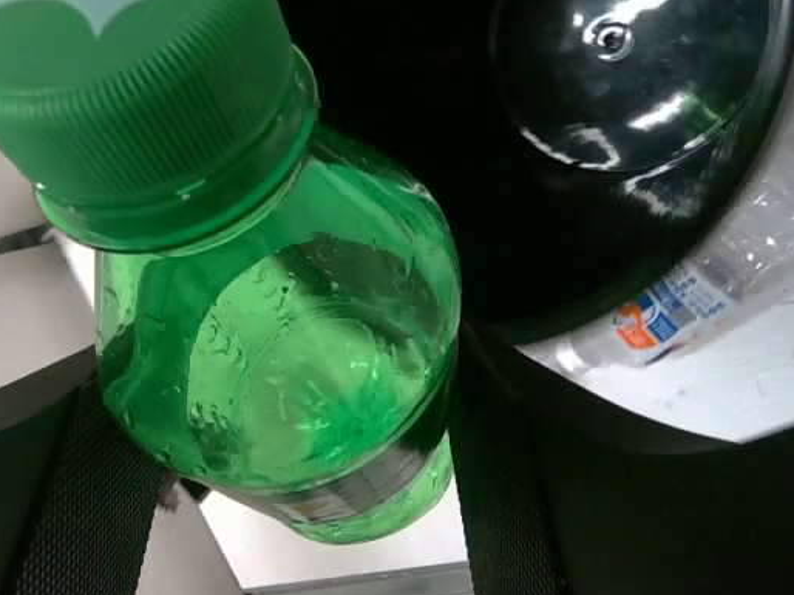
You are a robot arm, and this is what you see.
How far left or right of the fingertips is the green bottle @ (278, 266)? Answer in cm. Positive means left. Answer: 0.1
